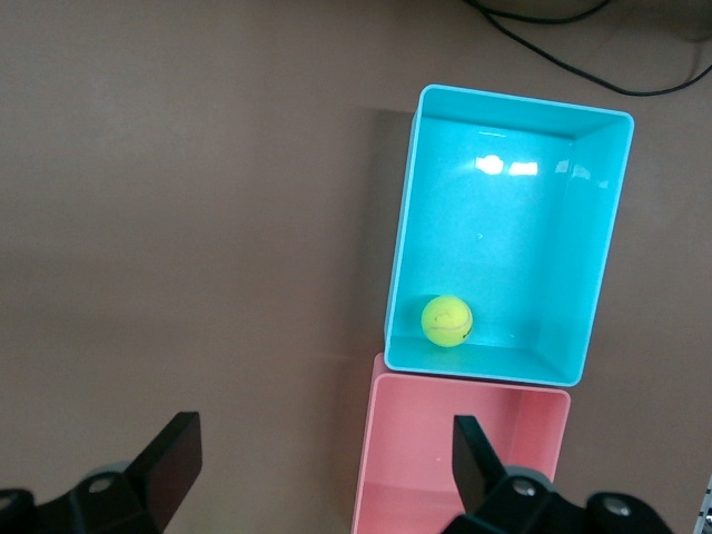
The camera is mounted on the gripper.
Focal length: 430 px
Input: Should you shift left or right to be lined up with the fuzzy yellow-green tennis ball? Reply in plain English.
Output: Should be right.
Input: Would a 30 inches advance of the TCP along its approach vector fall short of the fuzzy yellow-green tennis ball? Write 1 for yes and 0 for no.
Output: 0
